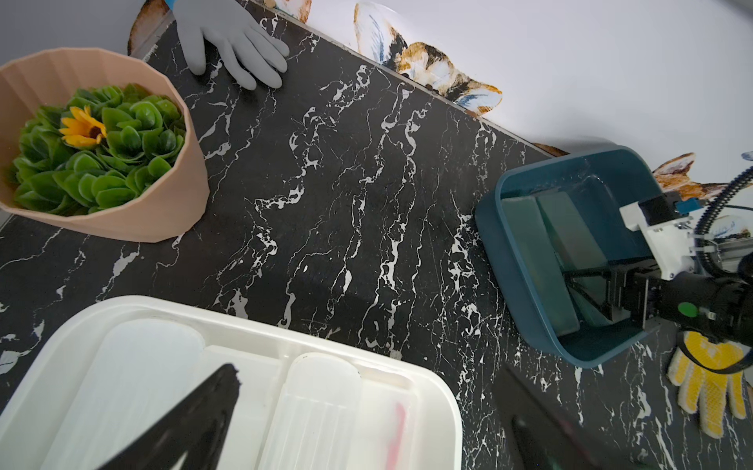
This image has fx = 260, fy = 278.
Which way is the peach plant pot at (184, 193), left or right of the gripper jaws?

left

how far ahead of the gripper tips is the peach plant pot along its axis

16.2 cm

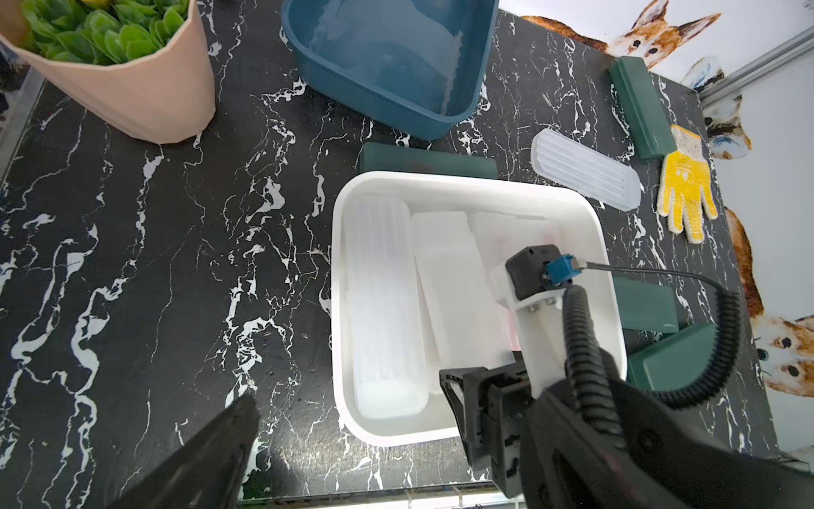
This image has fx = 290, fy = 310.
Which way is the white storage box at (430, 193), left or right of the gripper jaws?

right

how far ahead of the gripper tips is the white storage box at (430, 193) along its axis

26.4 cm

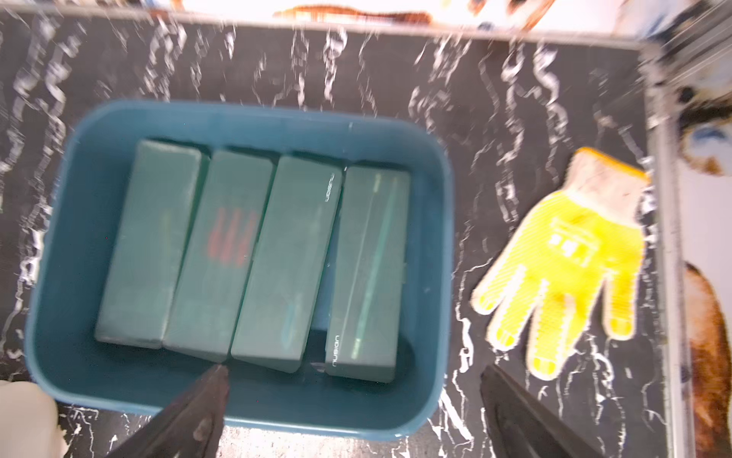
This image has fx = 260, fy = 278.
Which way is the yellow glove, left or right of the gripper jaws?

right

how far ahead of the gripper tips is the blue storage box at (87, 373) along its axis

8.4 cm

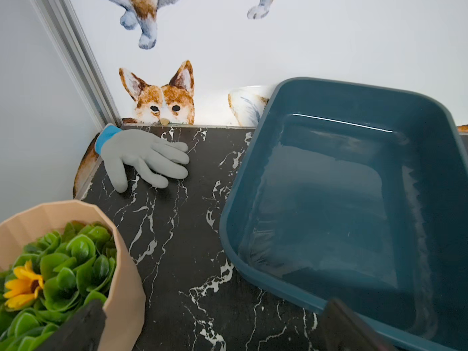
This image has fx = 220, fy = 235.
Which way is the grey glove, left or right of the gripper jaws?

left

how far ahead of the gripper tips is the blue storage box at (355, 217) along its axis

19.2 cm

